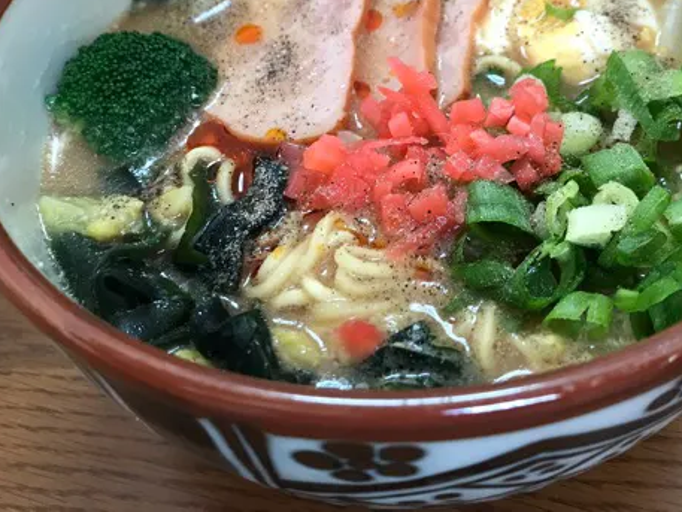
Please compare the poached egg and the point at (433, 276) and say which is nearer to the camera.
The point at (433, 276) is closest.

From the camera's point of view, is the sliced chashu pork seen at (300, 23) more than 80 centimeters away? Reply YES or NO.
NO

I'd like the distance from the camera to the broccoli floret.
It's about 31.3 centimeters away.

